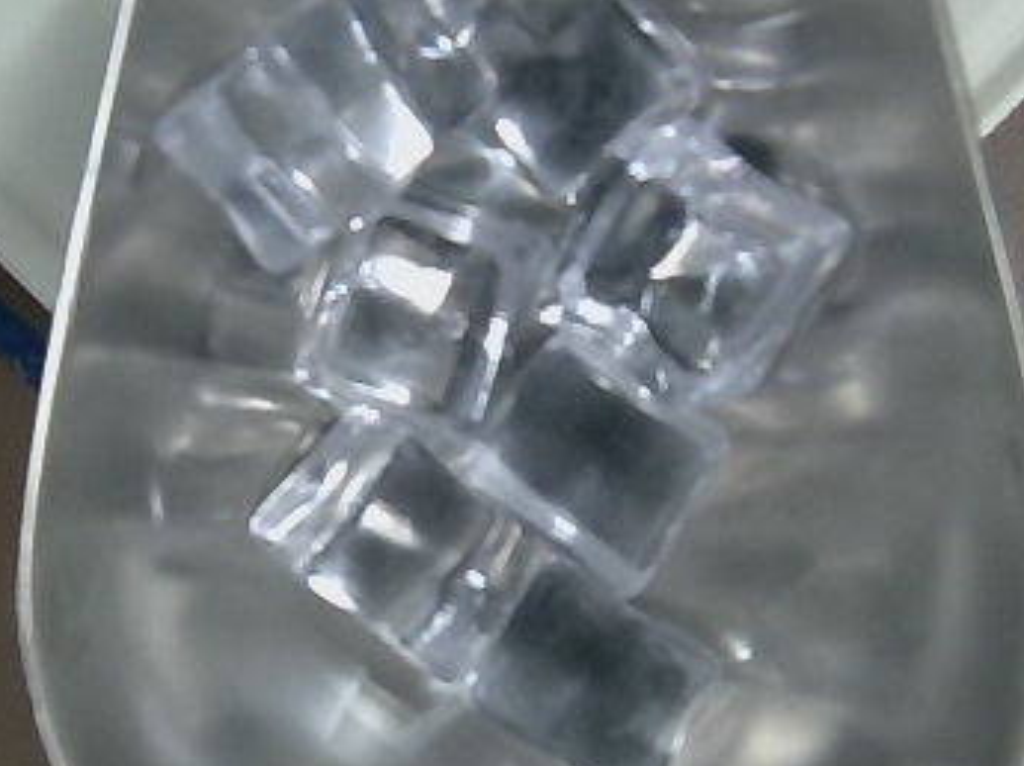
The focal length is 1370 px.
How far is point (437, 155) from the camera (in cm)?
14.5
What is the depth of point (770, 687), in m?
0.120
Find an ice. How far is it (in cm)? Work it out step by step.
Pixel: (598, 684)
Edges: (504, 627), (685, 735)
Apparent size = √((685 - 504)² + (735 - 627)²) = 211 px
Actual size ≈ 1.9 cm
Distance from the camera = focal length × actual size / apparent size = 1370 × 1.9 / 211 = 12.3 cm
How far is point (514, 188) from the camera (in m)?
0.145
